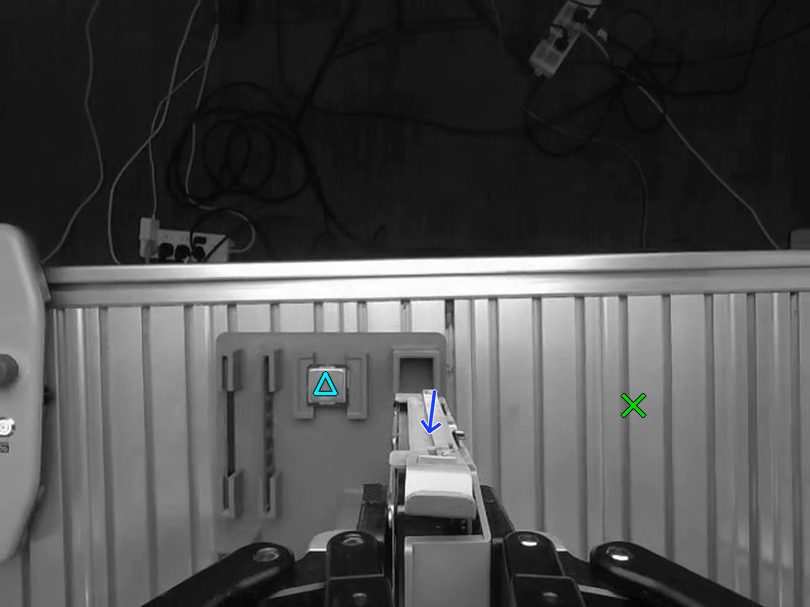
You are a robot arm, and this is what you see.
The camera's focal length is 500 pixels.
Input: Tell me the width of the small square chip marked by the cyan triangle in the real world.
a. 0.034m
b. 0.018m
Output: a.
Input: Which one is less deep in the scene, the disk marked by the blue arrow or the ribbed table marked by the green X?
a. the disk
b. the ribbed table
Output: a.
